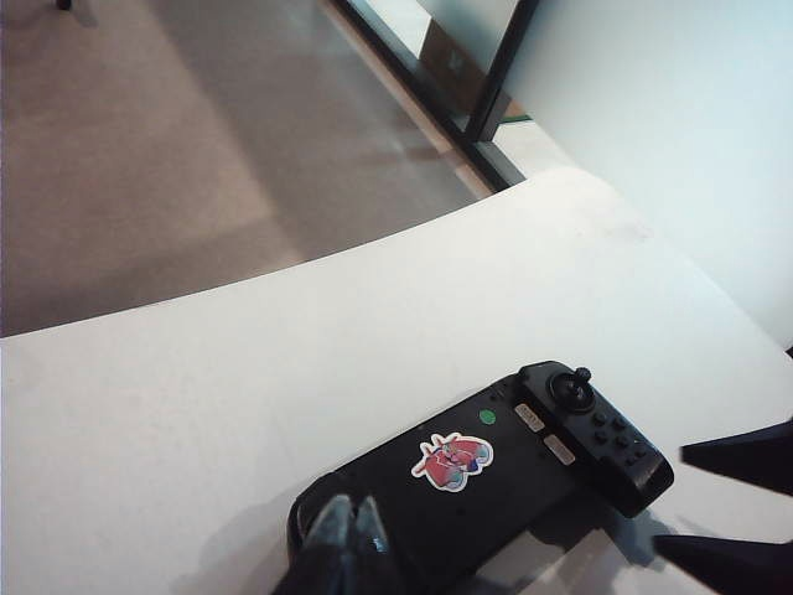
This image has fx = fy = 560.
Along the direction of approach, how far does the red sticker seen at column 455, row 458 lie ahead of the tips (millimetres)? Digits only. 172
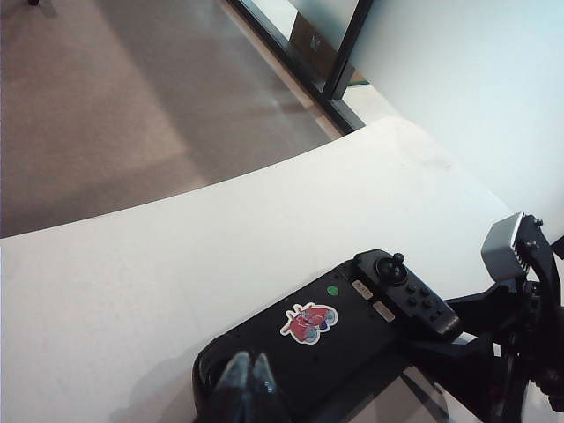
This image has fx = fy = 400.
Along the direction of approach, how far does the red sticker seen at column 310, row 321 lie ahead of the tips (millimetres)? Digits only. 175
